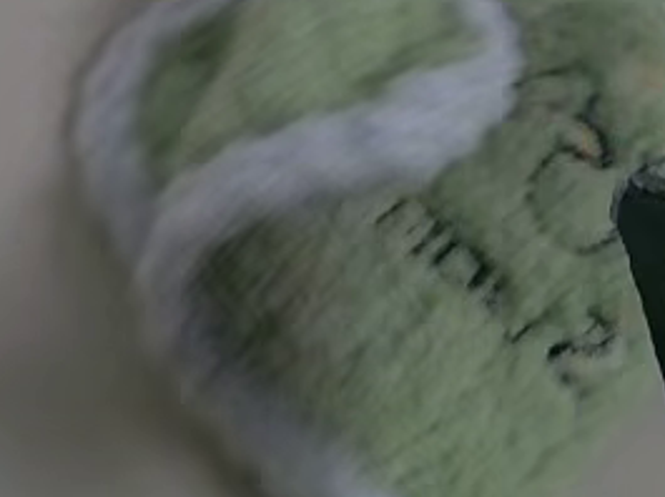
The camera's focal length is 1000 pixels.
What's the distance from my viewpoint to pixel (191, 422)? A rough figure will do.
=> 0.13m
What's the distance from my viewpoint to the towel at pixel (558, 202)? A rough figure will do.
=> 0.14m
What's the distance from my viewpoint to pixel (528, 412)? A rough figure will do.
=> 0.13m
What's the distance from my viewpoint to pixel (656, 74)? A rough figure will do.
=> 0.15m
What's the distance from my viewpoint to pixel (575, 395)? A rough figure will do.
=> 0.14m
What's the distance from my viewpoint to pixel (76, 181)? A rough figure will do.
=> 0.13m
